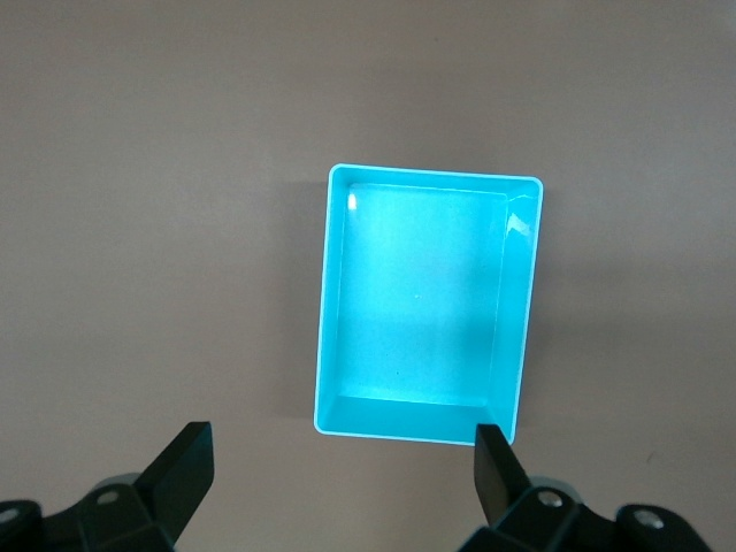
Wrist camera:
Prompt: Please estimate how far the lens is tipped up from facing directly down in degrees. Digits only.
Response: 6

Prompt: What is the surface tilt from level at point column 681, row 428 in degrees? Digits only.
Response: 0

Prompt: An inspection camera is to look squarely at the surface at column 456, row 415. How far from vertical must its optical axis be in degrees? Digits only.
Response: 86

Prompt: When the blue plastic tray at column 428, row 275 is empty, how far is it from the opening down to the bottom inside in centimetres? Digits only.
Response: 9.4

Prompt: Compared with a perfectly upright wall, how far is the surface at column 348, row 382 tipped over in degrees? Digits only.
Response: 87

